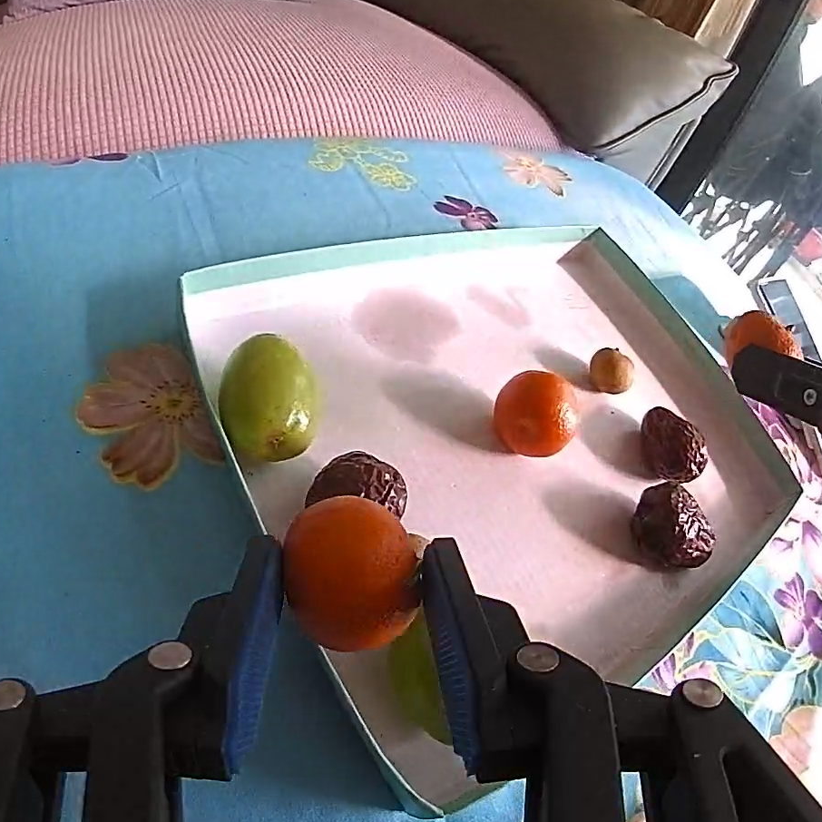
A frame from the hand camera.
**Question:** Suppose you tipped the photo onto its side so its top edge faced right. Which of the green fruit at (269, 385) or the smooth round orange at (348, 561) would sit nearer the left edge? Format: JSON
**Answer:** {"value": "the smooth round orange"}

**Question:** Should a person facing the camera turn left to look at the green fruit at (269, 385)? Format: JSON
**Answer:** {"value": "no"}

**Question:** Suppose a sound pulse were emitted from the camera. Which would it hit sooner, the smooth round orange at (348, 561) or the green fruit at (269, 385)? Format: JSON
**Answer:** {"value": "the smooth round orange"}

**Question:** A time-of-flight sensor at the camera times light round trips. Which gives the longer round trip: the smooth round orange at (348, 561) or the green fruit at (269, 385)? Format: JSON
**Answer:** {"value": "the green fruit"}

